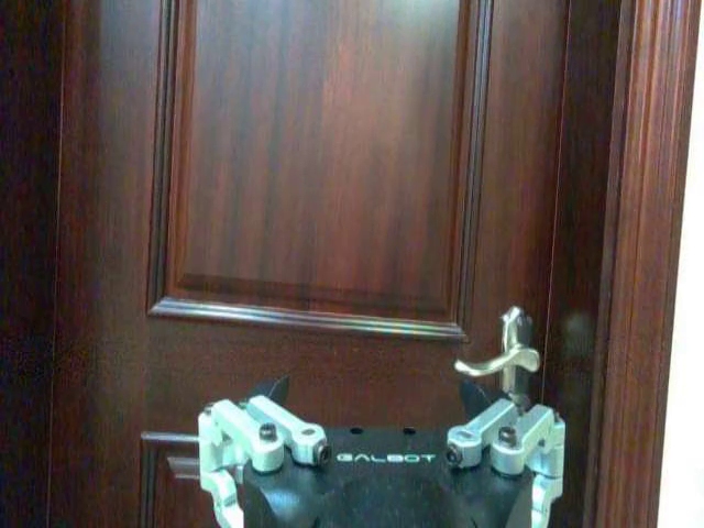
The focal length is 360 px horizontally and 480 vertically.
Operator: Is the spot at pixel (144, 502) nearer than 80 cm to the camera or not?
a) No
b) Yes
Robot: b
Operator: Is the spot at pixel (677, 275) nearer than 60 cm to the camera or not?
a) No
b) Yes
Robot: b
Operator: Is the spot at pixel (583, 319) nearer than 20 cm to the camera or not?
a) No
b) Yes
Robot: a
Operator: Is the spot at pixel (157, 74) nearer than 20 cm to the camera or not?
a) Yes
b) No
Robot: b
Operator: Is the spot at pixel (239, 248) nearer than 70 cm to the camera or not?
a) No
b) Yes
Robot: b
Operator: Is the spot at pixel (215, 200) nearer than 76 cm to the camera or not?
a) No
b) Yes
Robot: b
